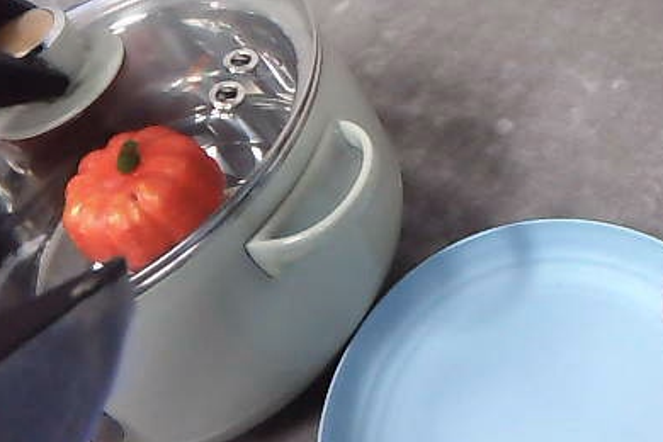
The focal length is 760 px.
- If the end effector travels 29cm straight along where it's pointed, does it stop short of the steamer at (272, 305)?
(a) No (b) Yes
- (a)
- Q: Based on the wrist camera image, which vertical direction must the end effector shift to point directly at the steamer at (272, 305)?
(a) up (b) down
- (b)
- Does the end effector have to travel left to line up with the knob at (94, 70)?
(a) No (b) Yes
- (b)
- How far left/right must the TCP travel to sit in line with the plate at (526, 371)?
(a) right by 5.8cm (b) left by 5.8cm
- (a)
- How far must I push the gripper forward so the fingertips line up with the knob at (94, 70)?
(a) 35.9cm (b) 23.3cm
- (b)
- The gripper tips — how far from the pumpkin at (143, 196)?
(a) 13.2cm (b) 28.5cm
- (b)
- Whether the steamer at (272, 305) is to the gripper's right.
(a) Yes (b) No
- (b)
- How far forward is the plate at (526, 371), measured from the fingertips along where the gripper points?
(a) 8.7cm (b) 18.0cm
- (b)
